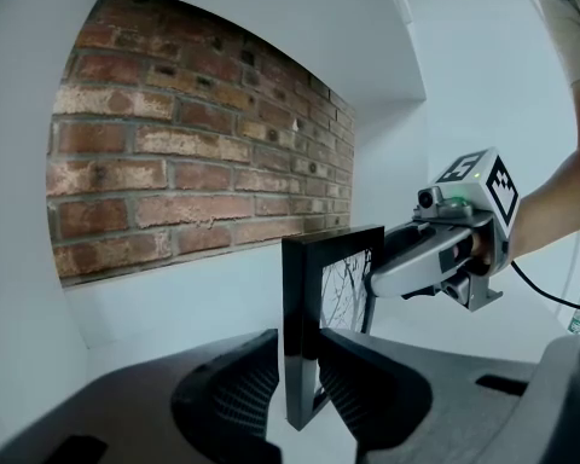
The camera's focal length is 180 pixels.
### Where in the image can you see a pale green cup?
No pale green cup visible

### What is the distance between the camera and the point at (239, 204)?
About 395 mm

### Tell me how far into the scene the point at (347, 297) sits, measured from the camera.
About 114 mm

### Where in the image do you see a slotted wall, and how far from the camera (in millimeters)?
Not found

### Locate a brick wall and estimate the distance from the camera (millimeters).
(190, 163), 304 mm

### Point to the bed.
Not in this picture

